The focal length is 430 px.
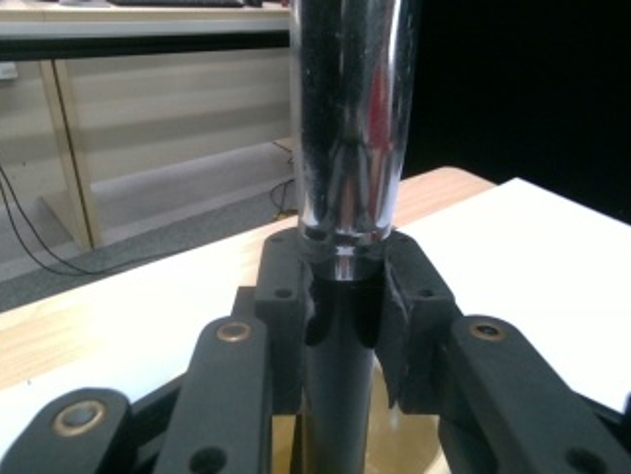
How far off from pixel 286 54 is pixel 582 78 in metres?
1.00

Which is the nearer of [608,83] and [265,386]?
[265,386]

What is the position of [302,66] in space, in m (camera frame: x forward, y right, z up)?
(0.074, -0.002, 0.030)

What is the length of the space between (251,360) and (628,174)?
1.11 m

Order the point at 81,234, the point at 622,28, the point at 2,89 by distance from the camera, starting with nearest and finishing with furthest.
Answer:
the point at 622,28, the point at 2,89, the point at 81,234

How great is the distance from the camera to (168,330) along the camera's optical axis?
0.985 ft

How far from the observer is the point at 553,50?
990mm

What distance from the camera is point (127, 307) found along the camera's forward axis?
1.118ft

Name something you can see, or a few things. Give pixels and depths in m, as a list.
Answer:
- shiny metal ferrule (342,149): 0.077 m

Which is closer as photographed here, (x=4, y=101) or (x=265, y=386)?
(x=265, y=386)

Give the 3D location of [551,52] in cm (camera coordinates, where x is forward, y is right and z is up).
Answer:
(99.3, 53.6, 42.1)

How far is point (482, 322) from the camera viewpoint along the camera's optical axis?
74 millimetres

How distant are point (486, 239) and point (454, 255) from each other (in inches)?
2.22

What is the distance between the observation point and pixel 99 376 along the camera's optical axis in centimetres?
26.0

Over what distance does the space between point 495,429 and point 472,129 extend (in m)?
1.28

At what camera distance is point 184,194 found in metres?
1.69

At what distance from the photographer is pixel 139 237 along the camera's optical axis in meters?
1.51

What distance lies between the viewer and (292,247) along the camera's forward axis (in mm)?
97
